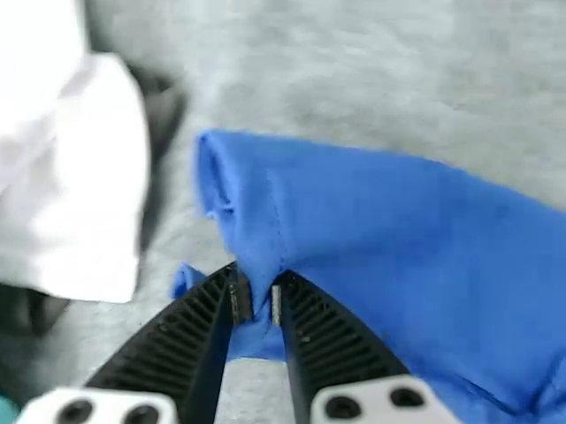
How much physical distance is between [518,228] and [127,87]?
0.627 feet

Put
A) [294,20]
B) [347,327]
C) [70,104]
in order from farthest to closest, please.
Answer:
1. [294,20]
2. [70,104]
3. [347,327]

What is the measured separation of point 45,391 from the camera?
8.54 inches

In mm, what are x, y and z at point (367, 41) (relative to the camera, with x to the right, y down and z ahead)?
(45, -80, 194)

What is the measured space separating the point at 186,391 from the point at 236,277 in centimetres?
4.8

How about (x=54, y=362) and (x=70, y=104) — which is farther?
(x=54, y=362)

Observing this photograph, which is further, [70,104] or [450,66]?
[450,66]

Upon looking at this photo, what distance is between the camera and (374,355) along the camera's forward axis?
0.088 m

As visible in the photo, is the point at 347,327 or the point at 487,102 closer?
the point at 347,327

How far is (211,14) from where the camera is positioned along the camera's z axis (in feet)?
0.615

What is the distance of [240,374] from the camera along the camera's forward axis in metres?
0.219

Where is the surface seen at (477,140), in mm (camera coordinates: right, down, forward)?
(103, -34, 204)

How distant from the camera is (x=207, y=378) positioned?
0.303 feet

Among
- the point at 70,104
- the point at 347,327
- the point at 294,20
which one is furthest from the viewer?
the point at 294,20

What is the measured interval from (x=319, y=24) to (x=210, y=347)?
0.158 meters

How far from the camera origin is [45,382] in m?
0.216

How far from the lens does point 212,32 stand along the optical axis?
7.43 inches

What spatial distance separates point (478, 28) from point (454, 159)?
0.206ft

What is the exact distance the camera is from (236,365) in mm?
218

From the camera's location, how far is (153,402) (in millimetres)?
72

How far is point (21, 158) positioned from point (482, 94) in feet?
0.686

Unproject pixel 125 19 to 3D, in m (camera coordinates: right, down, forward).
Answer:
(-0.068, -0.087, 0.186)

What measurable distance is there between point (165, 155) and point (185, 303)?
10.7 cm
